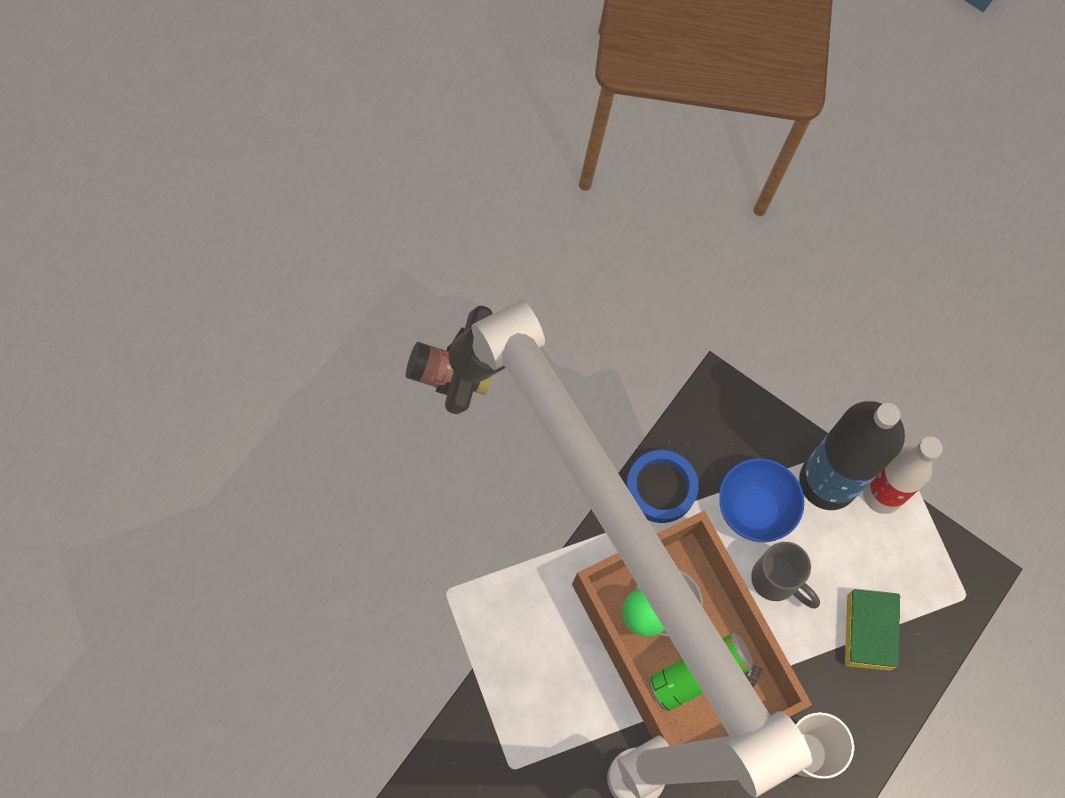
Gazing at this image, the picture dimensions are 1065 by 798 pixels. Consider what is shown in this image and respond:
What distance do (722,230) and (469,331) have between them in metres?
1.74

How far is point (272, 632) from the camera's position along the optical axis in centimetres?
323.5

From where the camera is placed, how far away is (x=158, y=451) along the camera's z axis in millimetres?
3333

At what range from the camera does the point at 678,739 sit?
228.7 centimetres

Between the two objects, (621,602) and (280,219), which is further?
(280,219)

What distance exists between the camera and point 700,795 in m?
2.27

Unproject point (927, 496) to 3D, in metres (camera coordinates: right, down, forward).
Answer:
(0.809, 0.199, 3.428)

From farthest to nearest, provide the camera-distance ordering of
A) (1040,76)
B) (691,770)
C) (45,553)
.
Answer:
(1040,76) → (45,553) → (691,770)

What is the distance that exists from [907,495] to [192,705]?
59.65 inches

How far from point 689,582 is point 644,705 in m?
0.20

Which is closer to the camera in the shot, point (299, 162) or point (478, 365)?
point (478, 365)

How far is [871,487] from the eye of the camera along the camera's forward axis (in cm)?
238.3

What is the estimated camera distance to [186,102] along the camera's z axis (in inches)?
141.10

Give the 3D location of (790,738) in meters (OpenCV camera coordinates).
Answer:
(0.240, 0.316, 1.560)

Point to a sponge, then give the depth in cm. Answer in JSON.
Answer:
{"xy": [872, 629], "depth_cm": 232.4}

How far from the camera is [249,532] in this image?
3.29 meters

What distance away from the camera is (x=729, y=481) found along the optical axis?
2386 mm

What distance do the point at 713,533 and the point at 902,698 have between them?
0.35 m
